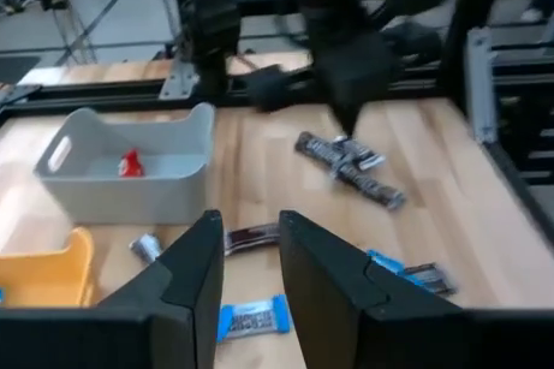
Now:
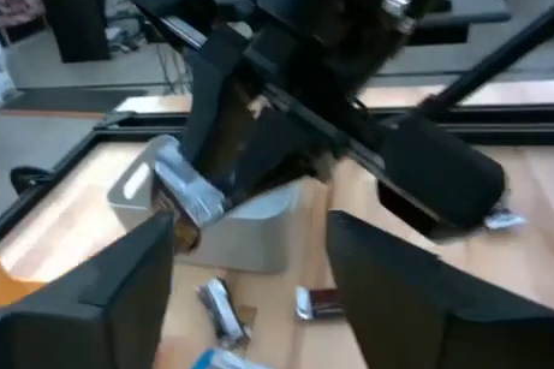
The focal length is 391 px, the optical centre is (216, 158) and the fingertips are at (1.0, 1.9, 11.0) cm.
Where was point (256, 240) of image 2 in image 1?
[179, 197]
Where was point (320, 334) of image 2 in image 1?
[237, 267]
